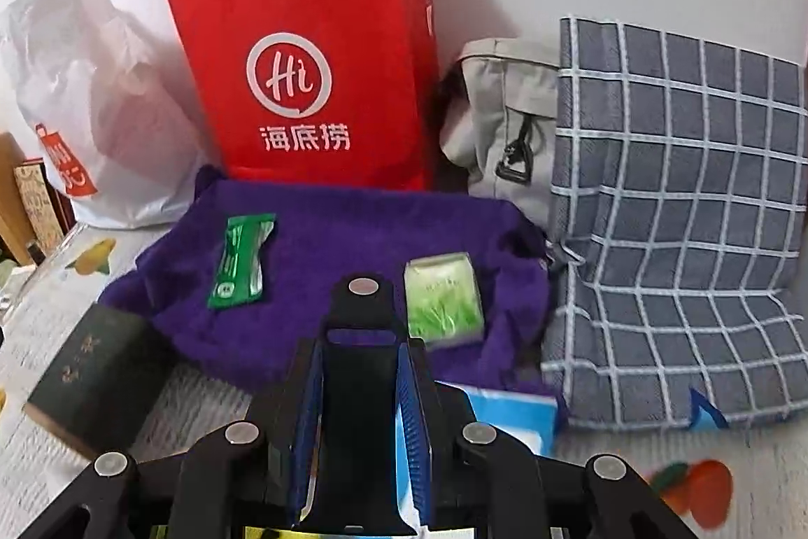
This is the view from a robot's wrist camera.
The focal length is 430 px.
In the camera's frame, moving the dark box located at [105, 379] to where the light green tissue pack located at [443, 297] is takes 0.247 metres to the right, 0.059 metres up and 0.053 metres forward.
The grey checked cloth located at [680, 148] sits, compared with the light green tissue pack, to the right in the photo.
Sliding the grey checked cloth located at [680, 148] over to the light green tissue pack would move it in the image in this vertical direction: down.
